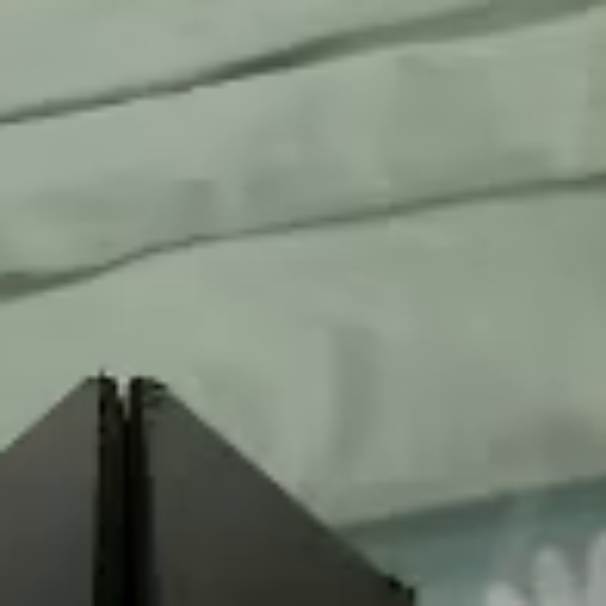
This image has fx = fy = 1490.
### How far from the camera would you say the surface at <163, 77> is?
Roughly 37.7 cm from the viewpoint.

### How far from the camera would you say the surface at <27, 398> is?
Roughly 36.3 cm from the viewpoint.

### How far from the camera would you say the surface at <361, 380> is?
Roughly 41.0 cm from the viewpoint.

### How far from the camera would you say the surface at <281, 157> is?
Roughly 39.4 cm from the viewpoint.

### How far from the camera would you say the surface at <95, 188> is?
Roughly 37.0 cm from the viewpoint.

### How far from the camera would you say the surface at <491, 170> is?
Roughly 42.6 cm from the viewpoint.

